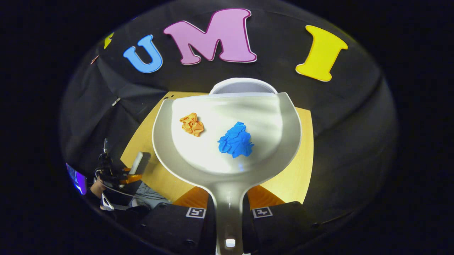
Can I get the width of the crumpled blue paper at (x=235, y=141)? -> about 1.7 inches
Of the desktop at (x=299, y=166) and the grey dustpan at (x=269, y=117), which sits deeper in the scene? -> the desktop
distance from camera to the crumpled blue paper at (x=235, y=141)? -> about 5.9 inches
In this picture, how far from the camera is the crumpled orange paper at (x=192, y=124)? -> about 6.3 inches
